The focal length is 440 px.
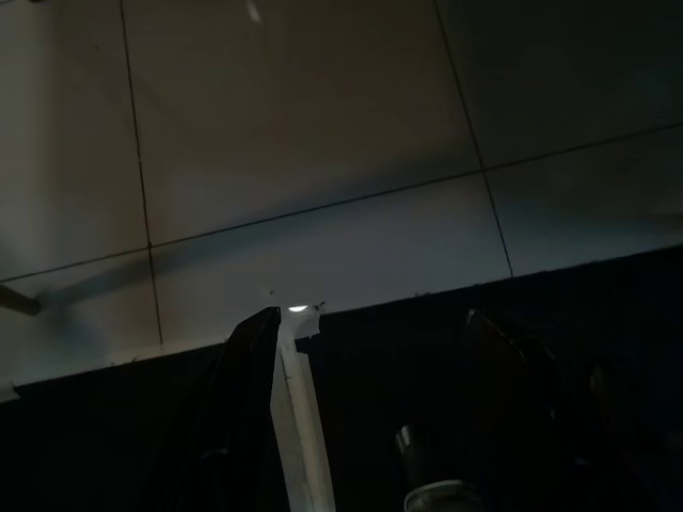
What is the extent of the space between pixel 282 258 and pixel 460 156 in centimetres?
27.8

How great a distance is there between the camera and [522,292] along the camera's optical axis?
54.5 cm

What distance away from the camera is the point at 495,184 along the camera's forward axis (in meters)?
0.58

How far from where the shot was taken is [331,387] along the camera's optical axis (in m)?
0.55

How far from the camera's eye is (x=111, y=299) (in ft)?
1.97

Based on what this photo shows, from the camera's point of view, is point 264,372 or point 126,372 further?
point 126,372

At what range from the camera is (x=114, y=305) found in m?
0.60

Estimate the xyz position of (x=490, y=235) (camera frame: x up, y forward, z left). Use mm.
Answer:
(26, 566, -189)

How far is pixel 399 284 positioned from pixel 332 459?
23.0 cm

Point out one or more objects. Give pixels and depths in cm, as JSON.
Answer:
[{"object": "floor tiles", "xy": [321, 236], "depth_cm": 58.8}]

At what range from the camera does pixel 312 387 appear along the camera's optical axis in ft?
1.80

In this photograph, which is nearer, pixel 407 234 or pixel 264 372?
pixel 264 372

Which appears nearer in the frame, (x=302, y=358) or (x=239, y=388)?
(x=239, y=388)

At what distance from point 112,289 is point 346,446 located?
1.247ft

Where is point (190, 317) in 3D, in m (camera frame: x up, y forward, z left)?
(-0.083, 0.585, 0.207)

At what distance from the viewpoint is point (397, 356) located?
0.54 metres

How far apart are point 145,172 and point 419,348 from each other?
46.0 centimetres

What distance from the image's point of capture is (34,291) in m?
0.61
